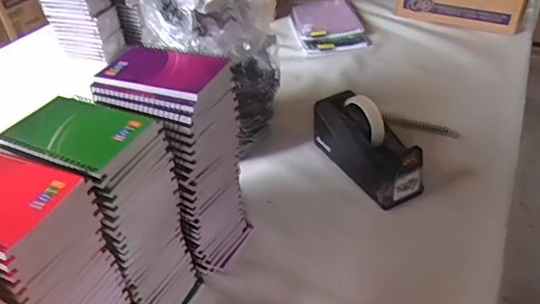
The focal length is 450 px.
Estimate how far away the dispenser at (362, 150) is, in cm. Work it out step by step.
Opposite edges: (320, 100), (419, 195)
Real size ≈ 22.0 cm
Apparent size = sqrt((419 - 320)^2 + (195 - 100)^2) = 137 px
Depth = focal length * real size / apparent size = 450 * 22.0 / 137 = 72.3 cm
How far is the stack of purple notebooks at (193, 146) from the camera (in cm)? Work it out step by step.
Opposite edges: (127, 49), (245, 241)
Real size ≈ 28.3 cm
Apparent size = sqrt((245 - 127)^2 + (241 - 49)^2) = 225 px
Depth = focal length * real size / apparent size = 450 * 28.3 / 225 = 56.6 cm
